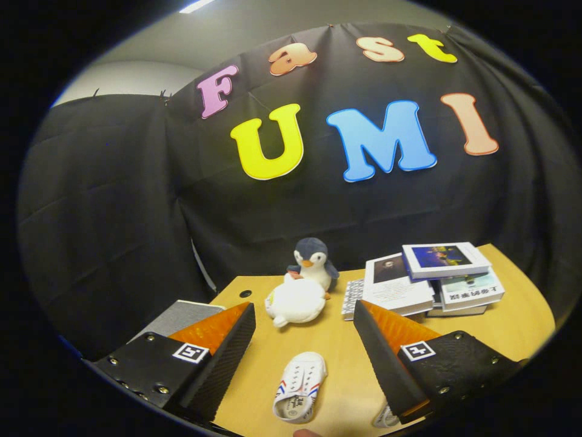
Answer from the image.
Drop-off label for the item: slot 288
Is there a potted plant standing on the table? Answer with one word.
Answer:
No
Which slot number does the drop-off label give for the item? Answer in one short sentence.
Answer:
The label gives slot 288.
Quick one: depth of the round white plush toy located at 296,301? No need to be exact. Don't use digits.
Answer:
Nineteen inches
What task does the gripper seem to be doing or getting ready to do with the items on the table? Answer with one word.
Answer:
Grasping
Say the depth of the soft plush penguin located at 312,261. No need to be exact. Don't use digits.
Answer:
Twenty-two inches
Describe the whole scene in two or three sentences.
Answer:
A two-jawed gripper with orange inner pads and black-and-white markers reaches over a light wooden table. On the table are plush toys, a pile of books and white footwear. Behind it hangs a black cloth decorated with large colourful letters.
